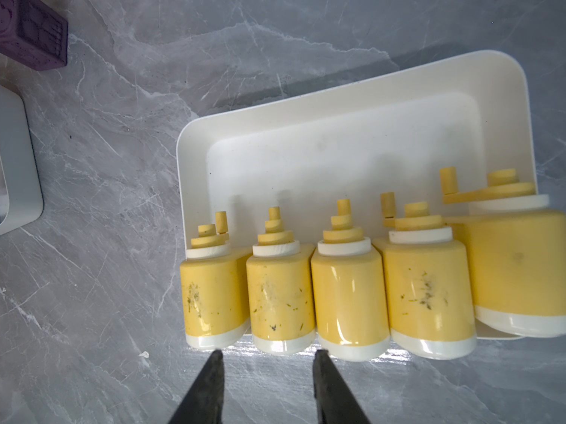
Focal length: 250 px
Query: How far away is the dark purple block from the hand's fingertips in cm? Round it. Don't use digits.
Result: forty-three centimetres
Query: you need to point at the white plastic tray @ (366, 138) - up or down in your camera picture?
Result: up
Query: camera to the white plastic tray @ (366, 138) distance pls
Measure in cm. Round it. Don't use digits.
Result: twenty-three centimetres
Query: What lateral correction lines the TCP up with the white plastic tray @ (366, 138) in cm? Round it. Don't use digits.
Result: right: nine centimetres
